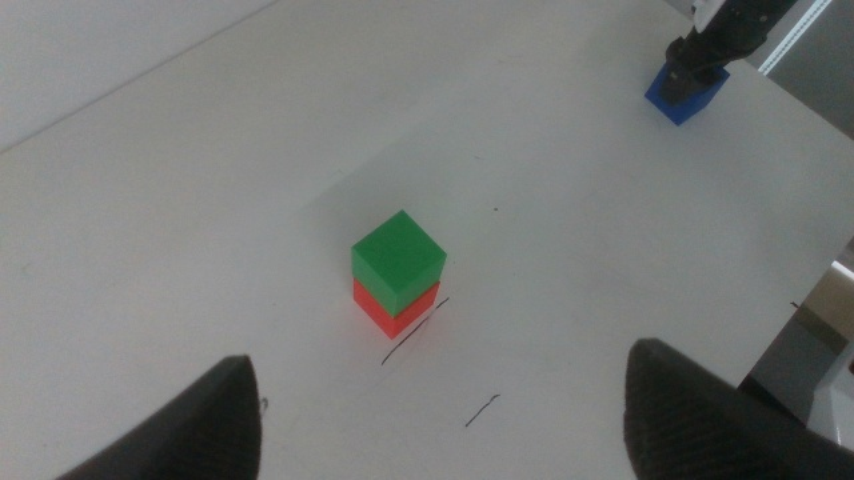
gripper to the green cube at pixel (398, 254): go left or go right? -> left
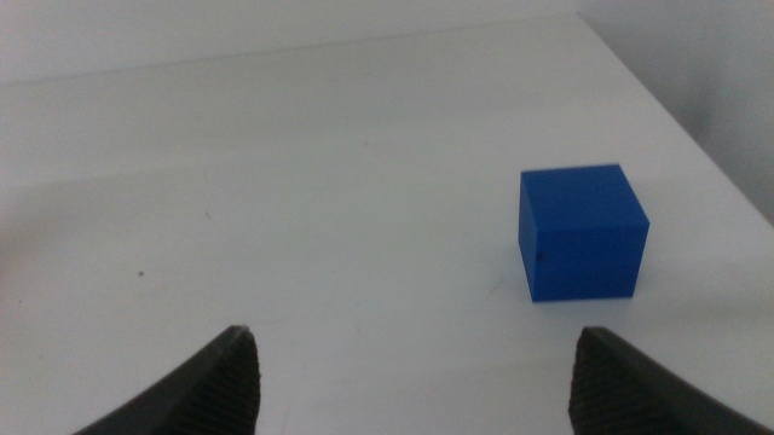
gripper to the blue cube at pixel (582, 232): go left or go right? -> right
